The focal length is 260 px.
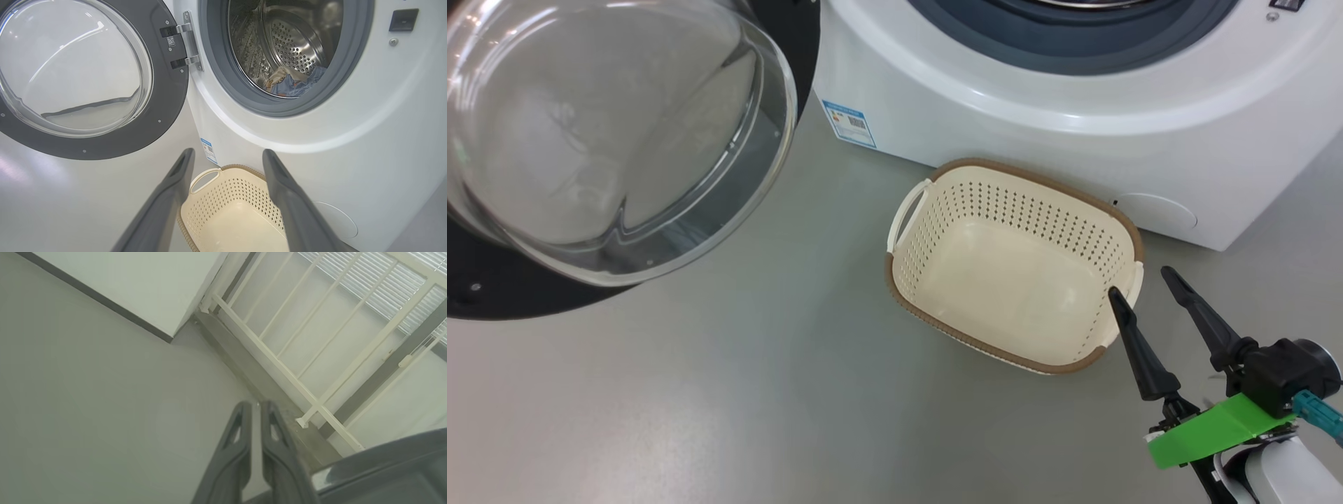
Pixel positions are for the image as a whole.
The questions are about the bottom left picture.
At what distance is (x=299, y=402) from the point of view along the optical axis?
1433 mm

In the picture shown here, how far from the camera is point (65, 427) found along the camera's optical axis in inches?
32.90

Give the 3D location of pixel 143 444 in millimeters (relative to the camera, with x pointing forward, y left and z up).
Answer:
(947, 271, -231)

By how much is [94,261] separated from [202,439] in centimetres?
101.5

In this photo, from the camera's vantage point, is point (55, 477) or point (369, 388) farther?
point (369, 388)

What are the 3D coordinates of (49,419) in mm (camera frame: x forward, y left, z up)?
(829, 505, -122)

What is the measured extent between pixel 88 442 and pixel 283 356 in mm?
1026

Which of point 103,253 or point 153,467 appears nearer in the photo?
point 153,467

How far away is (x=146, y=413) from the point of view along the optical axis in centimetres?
107.1

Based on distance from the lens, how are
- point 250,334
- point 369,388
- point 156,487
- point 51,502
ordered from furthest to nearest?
1. point 250,334
2. point 369,388
3. point 156,487
4. point 51,502

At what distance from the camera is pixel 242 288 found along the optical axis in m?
1.559

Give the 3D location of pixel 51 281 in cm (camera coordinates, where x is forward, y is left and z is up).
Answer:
(140.6, 85.2, 48.3)

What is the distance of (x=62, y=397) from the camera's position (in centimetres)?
91.7

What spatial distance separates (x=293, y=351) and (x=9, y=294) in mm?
1308

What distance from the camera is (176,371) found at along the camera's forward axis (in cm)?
144.1

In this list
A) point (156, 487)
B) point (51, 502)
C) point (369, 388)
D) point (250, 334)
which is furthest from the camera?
point (250, 334)

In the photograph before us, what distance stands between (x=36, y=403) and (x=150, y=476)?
0.399 m

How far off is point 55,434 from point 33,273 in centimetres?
97.4

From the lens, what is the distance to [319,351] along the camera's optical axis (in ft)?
4.471

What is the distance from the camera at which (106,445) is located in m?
0.861

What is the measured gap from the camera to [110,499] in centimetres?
73.6

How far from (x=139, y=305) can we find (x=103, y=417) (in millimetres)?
723

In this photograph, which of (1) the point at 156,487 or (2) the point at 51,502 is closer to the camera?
(2) the point at 51,502
